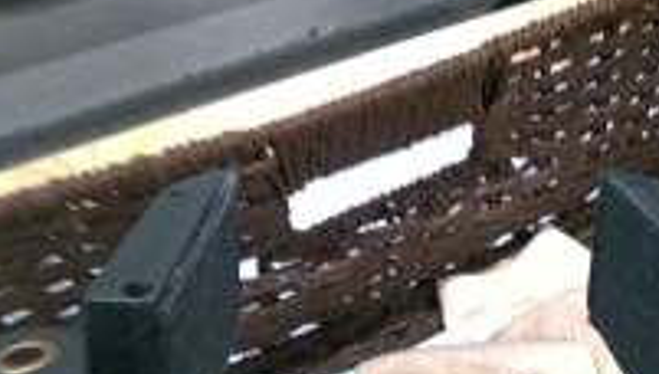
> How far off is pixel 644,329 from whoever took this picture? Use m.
Roughly 0.089 metres
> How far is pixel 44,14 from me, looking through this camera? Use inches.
Roughly 65.3 inches
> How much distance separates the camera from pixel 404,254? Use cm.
Roughly 27.6 centimetres
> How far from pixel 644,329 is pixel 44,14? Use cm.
Roughly 177.0 centimetres
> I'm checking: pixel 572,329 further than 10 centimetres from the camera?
Yes
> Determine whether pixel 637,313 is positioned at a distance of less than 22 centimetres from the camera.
Yes
